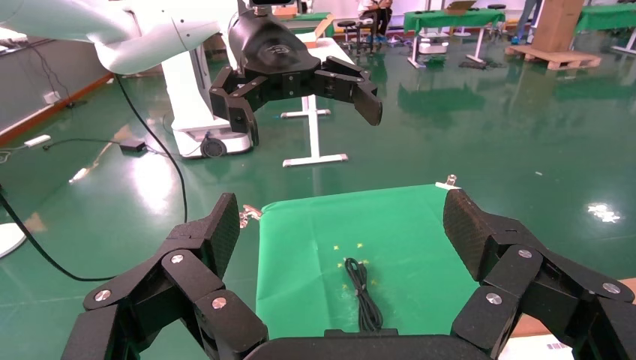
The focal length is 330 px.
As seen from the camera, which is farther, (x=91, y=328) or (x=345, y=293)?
(x=345, y=293)

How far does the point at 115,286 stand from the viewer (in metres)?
0.090

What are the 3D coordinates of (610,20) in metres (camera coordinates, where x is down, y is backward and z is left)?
(-1.836, -3.656, -3.271)

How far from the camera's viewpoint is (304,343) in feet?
0.220

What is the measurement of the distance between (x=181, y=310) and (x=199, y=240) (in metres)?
0.022

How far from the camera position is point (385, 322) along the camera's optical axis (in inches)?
24.97

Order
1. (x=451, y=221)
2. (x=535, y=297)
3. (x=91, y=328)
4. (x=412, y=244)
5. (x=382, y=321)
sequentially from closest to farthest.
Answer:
(x=91, y=328) < (x=535, y=297) < (x=451, y=221) < (x=382, y=321) < (x=412, y=244)

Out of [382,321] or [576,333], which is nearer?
[576,333]

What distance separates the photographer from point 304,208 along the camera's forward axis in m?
0.949

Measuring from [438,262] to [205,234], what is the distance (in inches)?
28.95

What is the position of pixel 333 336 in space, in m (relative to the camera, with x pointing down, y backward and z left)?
(0.032, -0.069, -0.003)

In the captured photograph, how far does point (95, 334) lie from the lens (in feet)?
0.242

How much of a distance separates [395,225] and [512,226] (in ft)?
2.532

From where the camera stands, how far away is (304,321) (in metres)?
0.645

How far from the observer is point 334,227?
87.2 centimetres

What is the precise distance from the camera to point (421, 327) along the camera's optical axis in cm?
62.3

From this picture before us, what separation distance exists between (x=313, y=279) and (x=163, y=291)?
663 mm

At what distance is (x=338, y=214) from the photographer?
3.021 ft

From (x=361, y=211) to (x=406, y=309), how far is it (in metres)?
0.329

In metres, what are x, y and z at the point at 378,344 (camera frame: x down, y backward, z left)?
(0.033, -0.066, -0.012)

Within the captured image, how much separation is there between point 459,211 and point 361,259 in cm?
66.3

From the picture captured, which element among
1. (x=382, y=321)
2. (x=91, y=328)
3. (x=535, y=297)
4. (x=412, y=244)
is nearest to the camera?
(x=91, y=328)

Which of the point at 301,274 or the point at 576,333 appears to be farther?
the point at 301,274
